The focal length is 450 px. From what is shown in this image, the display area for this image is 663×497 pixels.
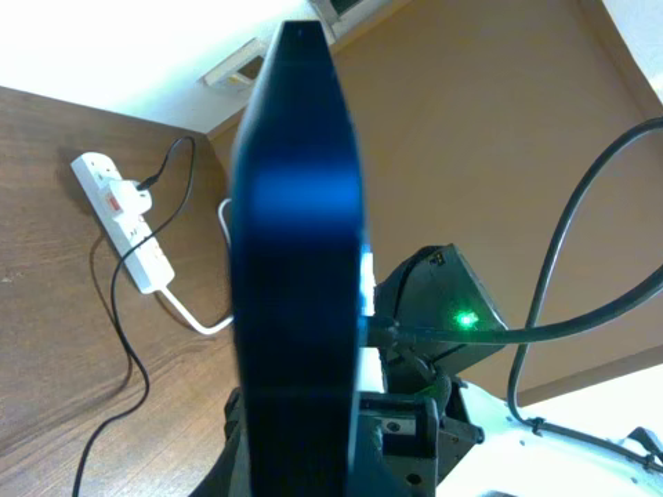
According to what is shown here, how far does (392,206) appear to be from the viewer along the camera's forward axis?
0.907 metres

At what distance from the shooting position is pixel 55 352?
16.83 inches

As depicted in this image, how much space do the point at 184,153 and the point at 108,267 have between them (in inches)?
15.00

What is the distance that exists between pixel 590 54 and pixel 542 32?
90 millimetres

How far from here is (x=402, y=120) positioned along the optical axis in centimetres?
89.2

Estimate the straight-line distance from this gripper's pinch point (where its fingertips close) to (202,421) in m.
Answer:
0.534

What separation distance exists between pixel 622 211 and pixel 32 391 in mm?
905

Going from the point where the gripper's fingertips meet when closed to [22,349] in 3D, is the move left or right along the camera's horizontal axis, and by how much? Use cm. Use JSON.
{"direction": "left", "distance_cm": 28.2}

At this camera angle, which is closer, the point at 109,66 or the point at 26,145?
the point at 26,145

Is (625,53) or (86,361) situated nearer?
(86,361)

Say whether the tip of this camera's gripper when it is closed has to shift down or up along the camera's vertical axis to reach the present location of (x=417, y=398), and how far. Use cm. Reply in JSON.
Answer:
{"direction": "down", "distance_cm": 3.8}

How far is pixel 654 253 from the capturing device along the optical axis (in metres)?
0.802

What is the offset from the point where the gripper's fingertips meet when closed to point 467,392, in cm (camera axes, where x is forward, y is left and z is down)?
(22.0, -10.0, 6.6)

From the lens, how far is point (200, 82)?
77.8 centimetres

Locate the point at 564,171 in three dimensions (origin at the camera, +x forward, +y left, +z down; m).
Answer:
(0.821, -0.414, -0.137)

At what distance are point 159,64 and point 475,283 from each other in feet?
1.994

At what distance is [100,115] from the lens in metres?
0.673

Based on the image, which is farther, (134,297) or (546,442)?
(134,297)

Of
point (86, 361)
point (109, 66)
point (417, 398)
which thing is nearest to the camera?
point (417, 398)

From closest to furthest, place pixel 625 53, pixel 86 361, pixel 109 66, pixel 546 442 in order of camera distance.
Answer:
pixel 546 442 → pixel 86 361 → pixel 109 66 → pixel 625 53

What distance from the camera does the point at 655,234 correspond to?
798 millimetres

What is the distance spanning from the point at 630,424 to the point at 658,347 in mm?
179

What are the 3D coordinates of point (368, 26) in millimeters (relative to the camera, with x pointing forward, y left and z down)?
(905, -72, -446)

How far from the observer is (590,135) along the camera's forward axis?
807 millimetres

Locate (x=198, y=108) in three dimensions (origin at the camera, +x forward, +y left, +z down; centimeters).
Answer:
(86.9, 26.4, -27.6)

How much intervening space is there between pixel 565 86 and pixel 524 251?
11.86 inches

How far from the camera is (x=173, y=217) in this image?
2.393 feet
